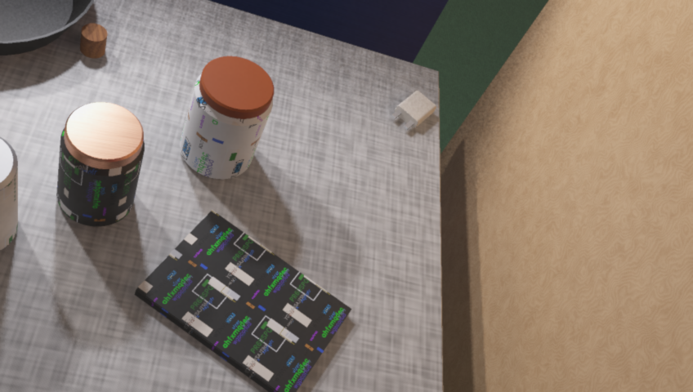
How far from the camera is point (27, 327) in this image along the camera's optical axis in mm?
710

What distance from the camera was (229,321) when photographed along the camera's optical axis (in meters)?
0.77

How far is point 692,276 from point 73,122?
1.824ft

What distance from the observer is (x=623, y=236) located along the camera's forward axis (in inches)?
28.43

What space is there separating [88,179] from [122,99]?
20.1 cm

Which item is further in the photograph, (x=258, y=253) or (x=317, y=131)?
(x=317, y=131)

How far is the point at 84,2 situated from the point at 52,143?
0.20 m

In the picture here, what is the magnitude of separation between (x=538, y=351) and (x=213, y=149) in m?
0.41

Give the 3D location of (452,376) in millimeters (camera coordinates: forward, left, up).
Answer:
(1011, -139, -237)

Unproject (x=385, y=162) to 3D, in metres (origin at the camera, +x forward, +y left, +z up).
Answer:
(0.977, -0.049, 0.043)

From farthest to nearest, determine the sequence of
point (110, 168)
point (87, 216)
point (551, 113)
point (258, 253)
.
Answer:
point (551, 113)
point (258, 253)
point (87, 216)
point (110, 168)

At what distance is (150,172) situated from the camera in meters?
0.85

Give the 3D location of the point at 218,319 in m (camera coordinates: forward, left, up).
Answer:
(0.765, 0.127, -0.123)

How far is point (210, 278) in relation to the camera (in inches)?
31.04

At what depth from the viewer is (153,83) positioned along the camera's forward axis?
92.3cm

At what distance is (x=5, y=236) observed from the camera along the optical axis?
726 millimetres

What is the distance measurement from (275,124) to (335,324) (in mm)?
277

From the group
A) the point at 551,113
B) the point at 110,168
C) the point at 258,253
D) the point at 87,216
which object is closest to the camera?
the point at 110,168

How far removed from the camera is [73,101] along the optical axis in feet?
2.85

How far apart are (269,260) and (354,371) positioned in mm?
148

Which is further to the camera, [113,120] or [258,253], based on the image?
[258,253]

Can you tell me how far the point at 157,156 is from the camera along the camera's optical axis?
866 mm
